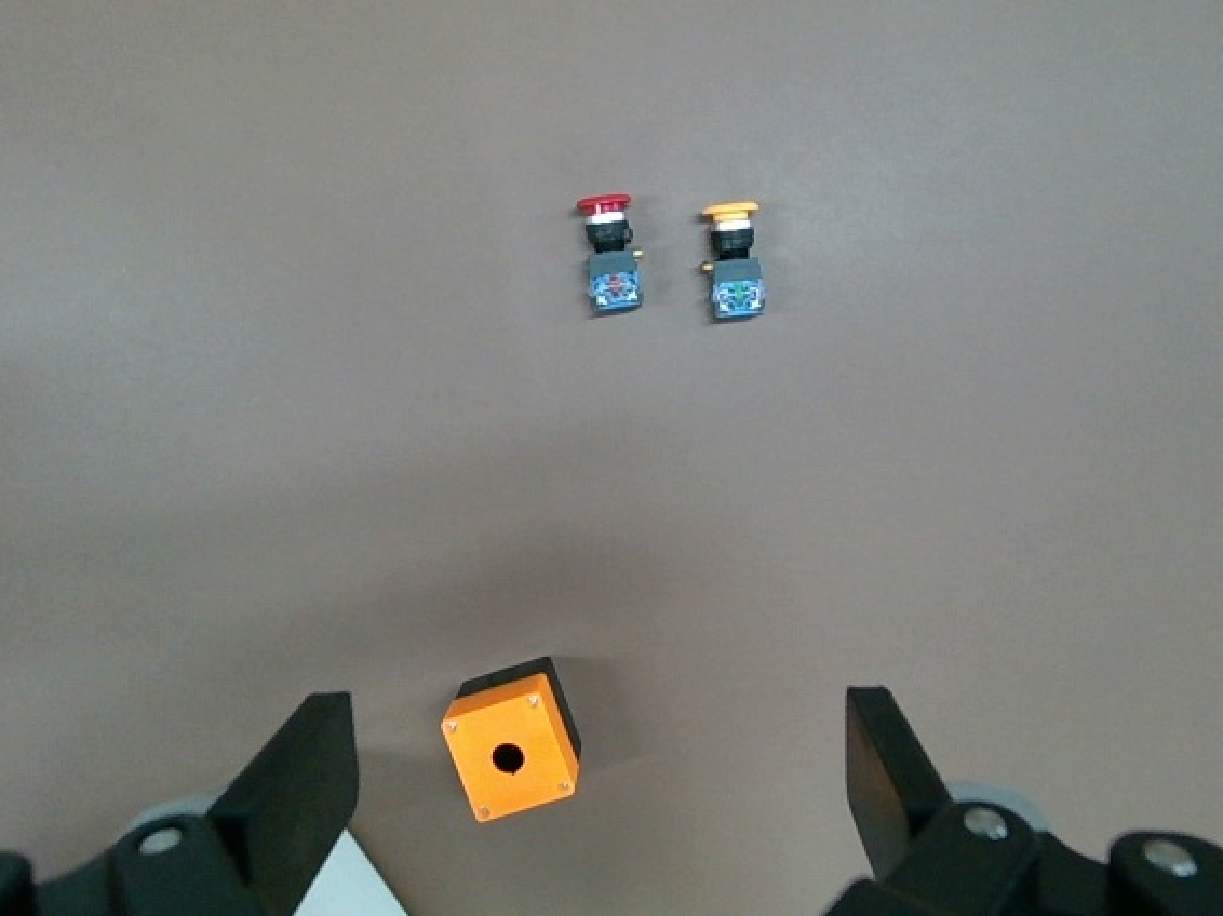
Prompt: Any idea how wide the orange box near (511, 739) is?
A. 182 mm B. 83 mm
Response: B

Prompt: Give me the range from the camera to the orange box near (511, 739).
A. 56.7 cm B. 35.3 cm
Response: A

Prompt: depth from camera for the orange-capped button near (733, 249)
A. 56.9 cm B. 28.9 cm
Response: A

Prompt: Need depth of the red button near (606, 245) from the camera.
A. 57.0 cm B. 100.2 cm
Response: A

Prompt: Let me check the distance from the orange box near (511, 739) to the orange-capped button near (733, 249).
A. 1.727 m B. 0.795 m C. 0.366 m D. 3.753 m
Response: C

